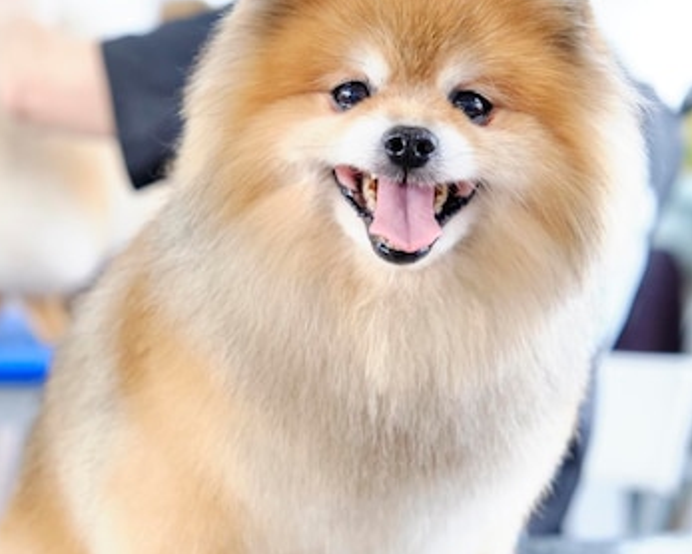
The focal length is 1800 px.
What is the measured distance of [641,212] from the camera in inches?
42.6

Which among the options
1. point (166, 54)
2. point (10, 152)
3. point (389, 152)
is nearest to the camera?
point (389, 152)

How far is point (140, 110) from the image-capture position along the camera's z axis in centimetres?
151

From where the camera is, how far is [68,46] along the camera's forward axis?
1.75 m

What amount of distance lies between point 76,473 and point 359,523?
20cm

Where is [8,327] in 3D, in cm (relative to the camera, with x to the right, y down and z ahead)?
(-45, 7, 240)

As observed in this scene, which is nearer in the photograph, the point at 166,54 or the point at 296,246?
the point at 296,246

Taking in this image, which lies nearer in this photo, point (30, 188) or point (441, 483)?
point (441, 483)

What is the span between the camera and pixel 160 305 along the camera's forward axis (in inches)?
40.0

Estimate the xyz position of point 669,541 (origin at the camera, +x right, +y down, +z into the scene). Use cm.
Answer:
(30, 24, 166)

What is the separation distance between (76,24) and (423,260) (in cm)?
112

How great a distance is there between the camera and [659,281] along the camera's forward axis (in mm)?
3842

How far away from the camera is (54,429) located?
1.11 m

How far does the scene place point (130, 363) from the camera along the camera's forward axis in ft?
3.38

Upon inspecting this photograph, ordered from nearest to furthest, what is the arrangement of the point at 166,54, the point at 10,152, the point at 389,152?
the point at 389,152
the point at 166,54
the point at 10,152

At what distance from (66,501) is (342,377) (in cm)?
23

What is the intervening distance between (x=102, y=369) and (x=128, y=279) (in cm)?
6

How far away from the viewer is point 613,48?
42.1 inches

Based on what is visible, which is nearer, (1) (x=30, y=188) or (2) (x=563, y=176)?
(2) (x=563, y=176)

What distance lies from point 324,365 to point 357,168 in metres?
0.11

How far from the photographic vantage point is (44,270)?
2.12 meters

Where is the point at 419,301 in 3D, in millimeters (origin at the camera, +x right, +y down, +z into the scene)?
(39, 13, 945)

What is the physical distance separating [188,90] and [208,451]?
0.22 metres
